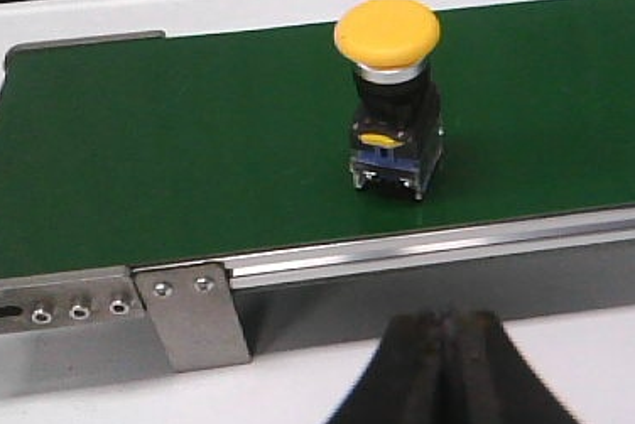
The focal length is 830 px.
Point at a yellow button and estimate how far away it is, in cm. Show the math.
Pixel: (385, 34)
Endpoints: (335, 32), (439, 32)
Apparent span = 439 - 335 = 104 px
Physical span ≈ 3.7 cm
Distance from the camera = focal length · physical span / apparent span = 830 · 3.7 / 104 = 29.5 cm
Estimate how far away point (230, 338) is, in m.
0.353
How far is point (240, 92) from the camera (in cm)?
39.1
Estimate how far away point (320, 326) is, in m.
0.380
